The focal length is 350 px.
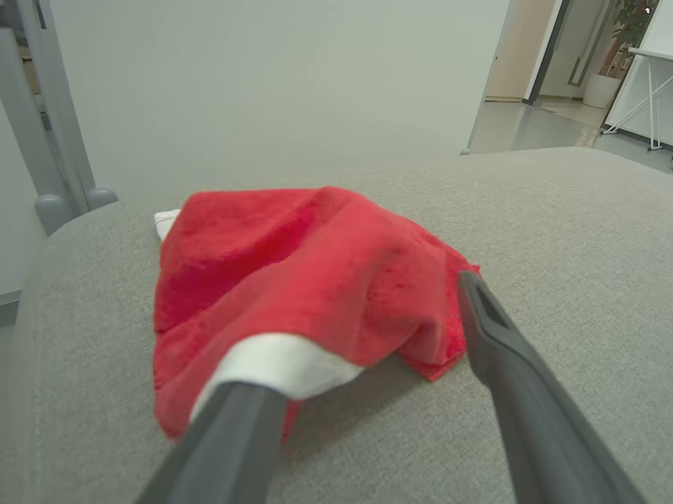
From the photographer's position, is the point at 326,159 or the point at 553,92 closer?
the point at 326,159

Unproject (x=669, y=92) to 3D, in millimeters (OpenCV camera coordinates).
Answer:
(2791, -1352, 2512)

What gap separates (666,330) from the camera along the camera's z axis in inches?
9.33

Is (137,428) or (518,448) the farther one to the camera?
(137,428)

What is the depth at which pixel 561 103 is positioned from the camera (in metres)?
3.79

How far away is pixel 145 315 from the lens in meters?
0.23

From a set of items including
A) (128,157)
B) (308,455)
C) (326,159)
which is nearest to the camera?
(308,455)

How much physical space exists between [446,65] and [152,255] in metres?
0.82

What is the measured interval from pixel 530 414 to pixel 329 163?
2.527ft

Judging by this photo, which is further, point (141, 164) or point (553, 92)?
point (553, 92)

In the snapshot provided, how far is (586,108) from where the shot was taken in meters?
3.72

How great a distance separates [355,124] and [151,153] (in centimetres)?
41.0

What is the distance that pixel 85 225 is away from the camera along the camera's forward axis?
324 millimetres

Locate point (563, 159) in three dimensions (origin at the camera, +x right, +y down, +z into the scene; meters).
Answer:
(0.429, -0.177, 0.605)

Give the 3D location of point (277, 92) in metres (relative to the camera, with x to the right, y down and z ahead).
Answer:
(-0.108, -0.298, 0.653)

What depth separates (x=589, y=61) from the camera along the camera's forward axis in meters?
3.74

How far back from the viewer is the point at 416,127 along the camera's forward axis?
0.87 m

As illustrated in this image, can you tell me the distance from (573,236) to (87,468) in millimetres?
429

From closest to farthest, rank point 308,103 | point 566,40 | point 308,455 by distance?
1. point 308,455
2. point 308,103
3. point 566,40

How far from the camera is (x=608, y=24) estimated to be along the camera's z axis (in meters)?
3.52

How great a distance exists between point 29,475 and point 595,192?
0.65 m

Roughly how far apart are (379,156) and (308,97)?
24.6cm

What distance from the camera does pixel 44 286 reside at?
278 millimetres
